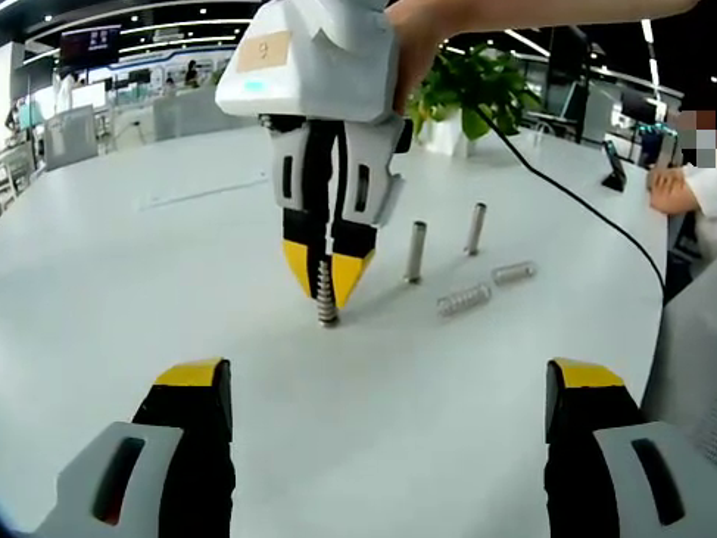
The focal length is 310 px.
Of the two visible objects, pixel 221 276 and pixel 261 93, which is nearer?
pixel 261 93

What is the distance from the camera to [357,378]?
0.655 feet

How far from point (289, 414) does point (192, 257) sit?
0.218 meters

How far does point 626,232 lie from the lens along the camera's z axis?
398 mm

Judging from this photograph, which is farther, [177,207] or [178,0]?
[178,0]

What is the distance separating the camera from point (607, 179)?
2.188 feet

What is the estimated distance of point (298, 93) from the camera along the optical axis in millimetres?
99

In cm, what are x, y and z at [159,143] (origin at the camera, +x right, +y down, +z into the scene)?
(-69.0, -39.7, 84.3)

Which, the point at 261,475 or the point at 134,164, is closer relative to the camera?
the point at 261,475

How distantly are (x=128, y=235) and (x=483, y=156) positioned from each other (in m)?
0.813

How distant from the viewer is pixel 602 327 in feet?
0.732

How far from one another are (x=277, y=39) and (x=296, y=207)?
0.112m

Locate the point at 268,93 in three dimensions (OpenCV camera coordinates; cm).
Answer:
(-3.5, -6.5, 10.1)

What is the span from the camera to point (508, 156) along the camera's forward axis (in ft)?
2.569

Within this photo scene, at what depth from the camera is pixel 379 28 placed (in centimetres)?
11.0

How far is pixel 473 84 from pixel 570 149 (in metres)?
0.883

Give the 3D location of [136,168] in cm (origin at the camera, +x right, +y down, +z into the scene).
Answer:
(-55.6, -22.3, 59.7)

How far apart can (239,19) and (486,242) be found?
22.130ft

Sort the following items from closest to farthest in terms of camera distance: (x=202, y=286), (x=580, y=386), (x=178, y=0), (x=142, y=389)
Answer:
1. (x=580, y=386)
2. (x=142, y=389)
3. (x=202, y=286)
4. (x=178, y=0)

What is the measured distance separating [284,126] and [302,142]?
1.5 cm

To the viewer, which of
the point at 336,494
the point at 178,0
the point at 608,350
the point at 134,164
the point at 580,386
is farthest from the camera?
the point at 178,0

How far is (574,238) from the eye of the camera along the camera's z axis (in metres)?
0.372

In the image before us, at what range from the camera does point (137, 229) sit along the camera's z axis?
35.2 centimetres
